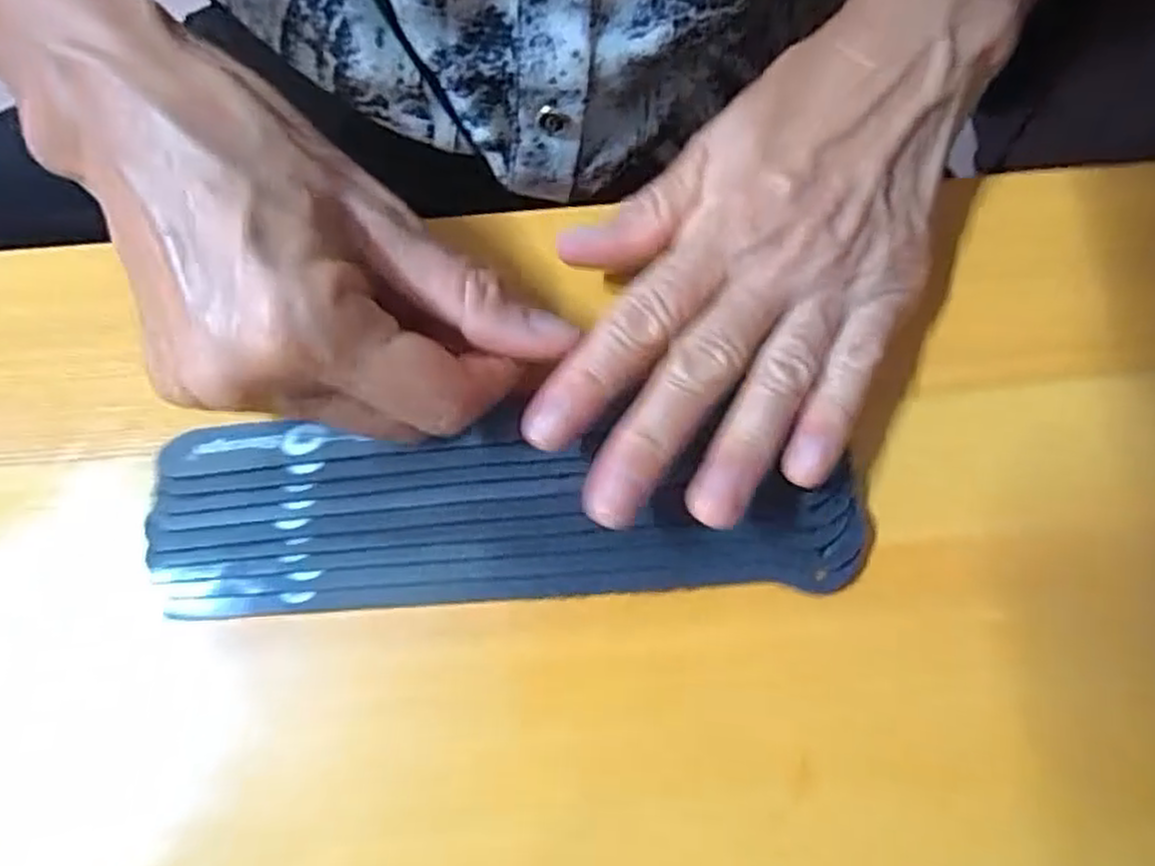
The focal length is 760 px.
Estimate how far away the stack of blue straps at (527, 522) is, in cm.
21.8
